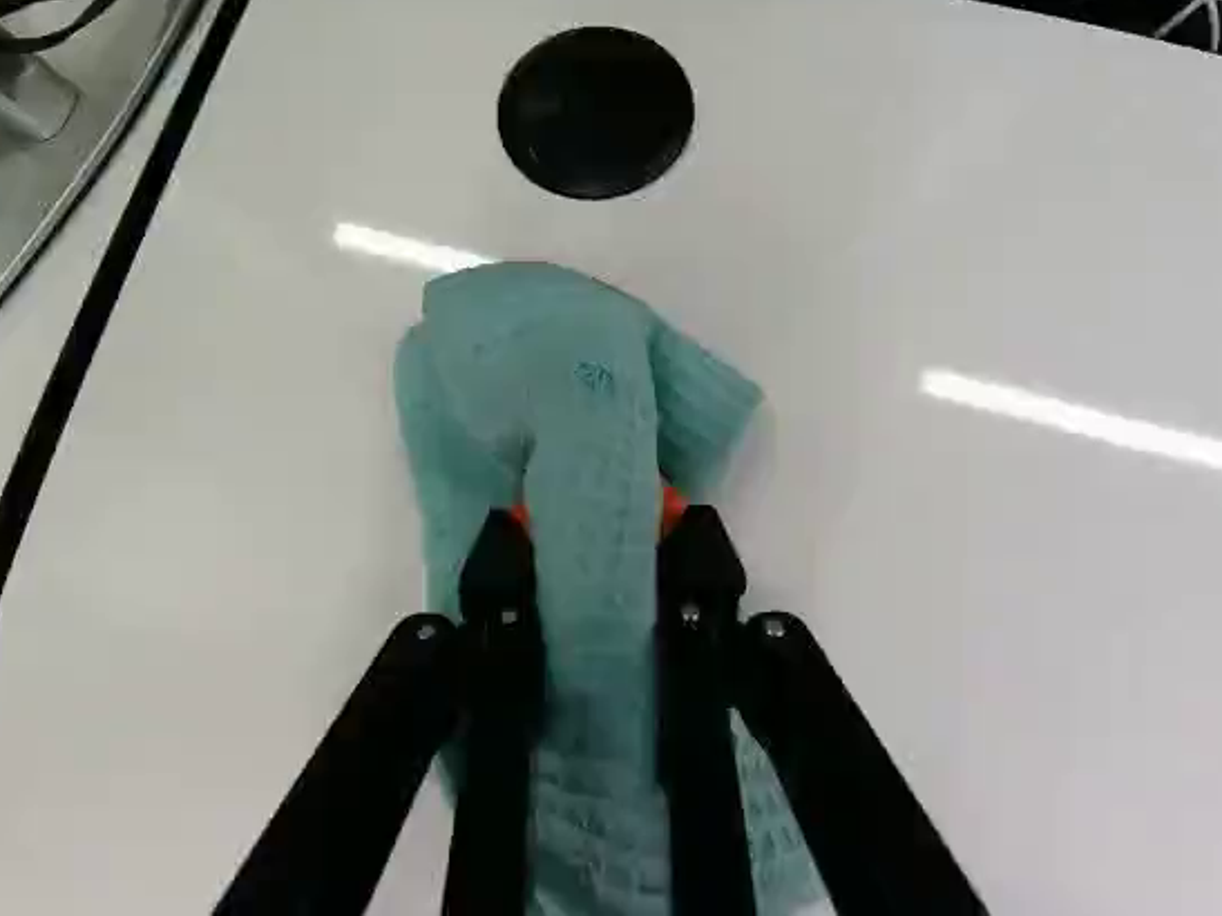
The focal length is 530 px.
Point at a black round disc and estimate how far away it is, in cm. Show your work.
Location: (597, 101)
Edge pixels: (499, 112), (693, 112)
Apparent size = 693 − 499 = 194 px
Real size ≈ 8.9 cm
Distance = focal length × real size ÷ apparent size = 530 × 8.9 ÷ 194 = 24.3 cm
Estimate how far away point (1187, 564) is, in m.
0.193
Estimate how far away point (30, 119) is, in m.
0.288
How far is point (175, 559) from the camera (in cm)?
21.0
